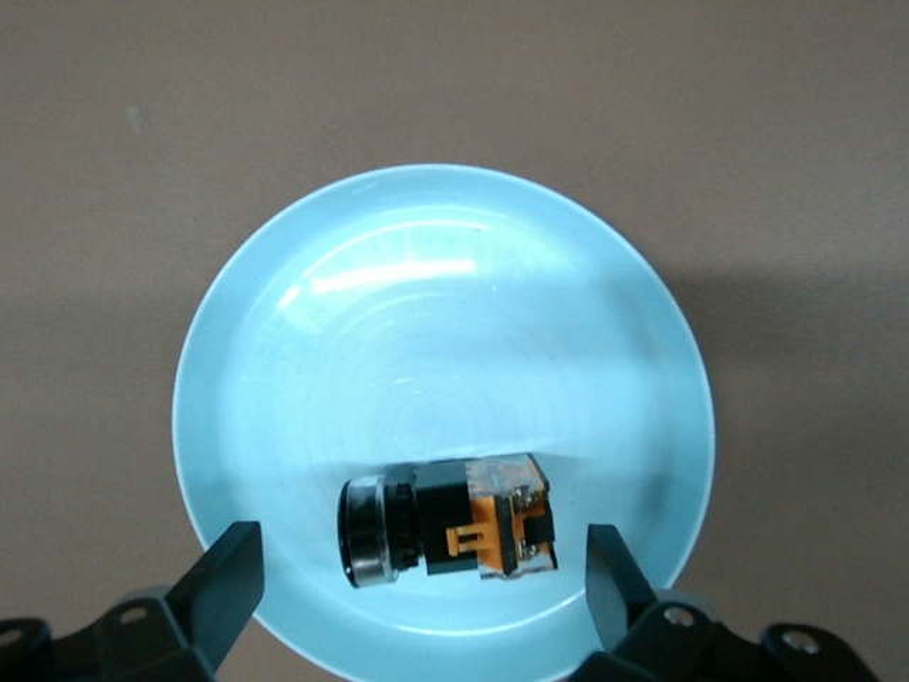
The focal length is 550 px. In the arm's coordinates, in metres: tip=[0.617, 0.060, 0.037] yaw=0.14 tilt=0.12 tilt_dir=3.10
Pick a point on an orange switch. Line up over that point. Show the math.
Orange switch: at (448, 519)
Spot straight below the gripper: (428, 546)
Error right in the image ≈ 0.006 m
Error up in the image ≈ 0.009 m
Image right, in the arm's axes = (cos(yaw), sin(yaw)) = (cos(0.14), sin(0.14)) = (0.990, 0.140)
Image up, in the arm's axes = (-sin(yaw), cos(yaw)) = (-0.140, 0.990)
Move = error right × image right + error up × image up = 0.006 × (0.990, 0.140) + 0.009 × (-0.140, 0.990) = (0.005, 0.010) m
Target = tip + move = (0.617, 0.060) + (0.005, 0.010) = (0.622, 0.070) m
Length of the move = √(0.005² + 0.010²) = 0.011 m
Lined up before moving (within 0.02 m)? 0.011 < 0.02, so yes
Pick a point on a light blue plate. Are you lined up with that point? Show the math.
Light blue plate: at (428, 314)
Spot straight below the gripper: (428, 546)
Error right in the image ≈ -0.004 m
Error up in the image ≈ 0.072 m
Image right, in the arm's axes = (cos(yaw), sin(yaw)) = (cos(0.14), sin(0.14)) = (0.990, 0.140)
Image up, in the arm's axes = (-sin(yaw), cos(yaw)) = (-0.140, 0.990)
Move = error right × image right + error up × image up = -0.004 × (0.990, 0.140) + 0.072 × (-0.140, 0.990) = (-0.014, 0.071) m
Target = tip + move = (0.617, 0.060) + (-0.014, 0.071) = (0.603, 0.131) m
Length of the move = √((-0.014)² + 0.071²) = 0.072 m
Lined up (within 0.02 m)? 0.072 ≥ 0.02, so no
